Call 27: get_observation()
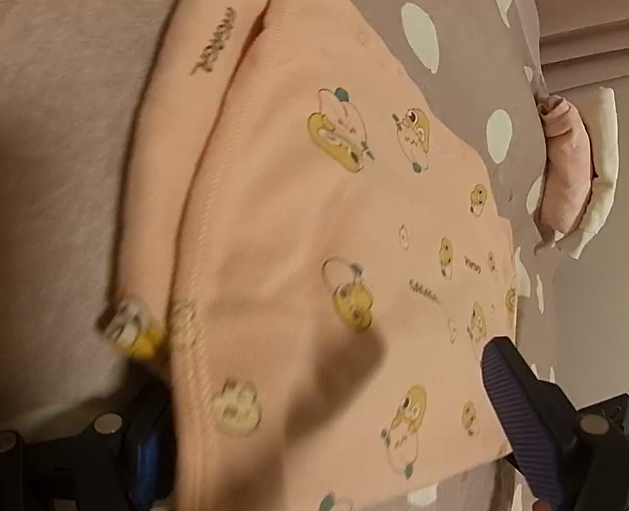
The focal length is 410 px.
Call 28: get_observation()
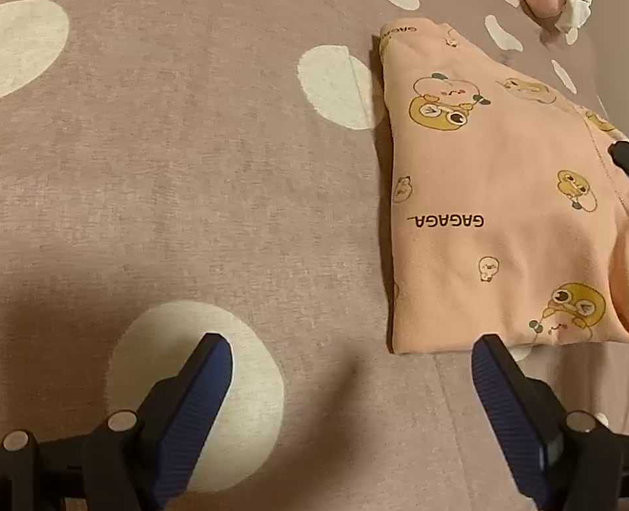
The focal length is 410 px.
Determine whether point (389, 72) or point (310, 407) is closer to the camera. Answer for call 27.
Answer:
Point (310, 407).
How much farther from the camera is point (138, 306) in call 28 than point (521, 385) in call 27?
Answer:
0.041 meters.
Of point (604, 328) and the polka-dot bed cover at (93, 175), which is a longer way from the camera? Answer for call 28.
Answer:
Point (604, 328).
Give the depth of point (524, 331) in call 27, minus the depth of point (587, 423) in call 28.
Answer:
0.413 meters.
